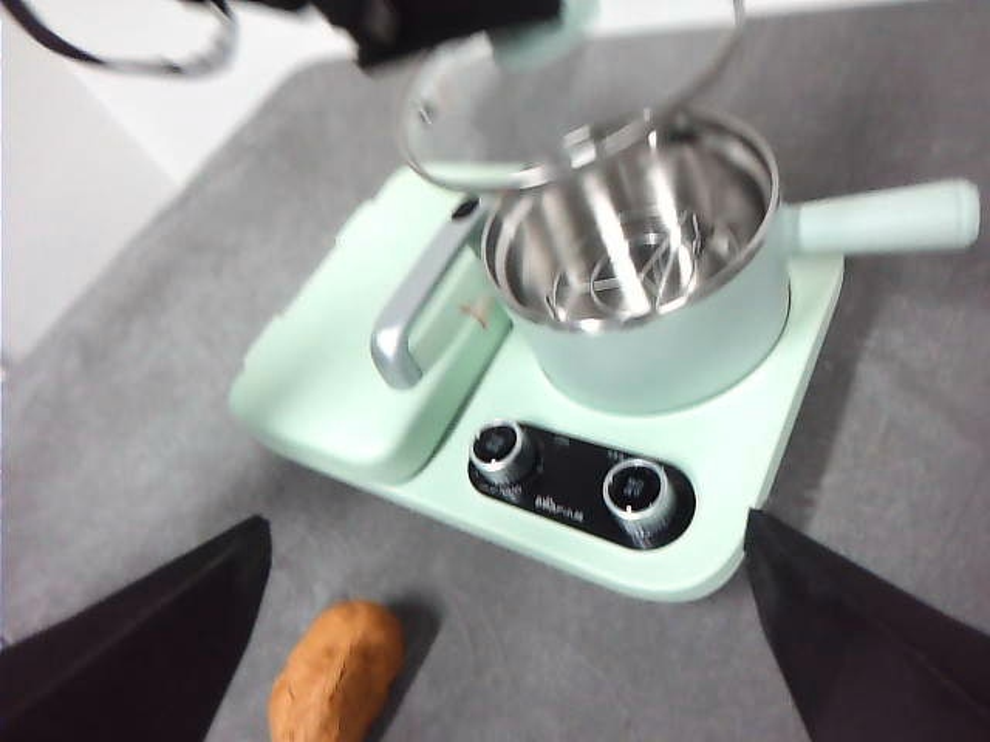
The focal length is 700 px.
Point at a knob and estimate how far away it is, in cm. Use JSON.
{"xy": [503, 455], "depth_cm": 38.4}
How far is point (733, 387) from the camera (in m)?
0.375
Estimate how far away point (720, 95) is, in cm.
61.4
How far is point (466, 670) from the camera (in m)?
0.398
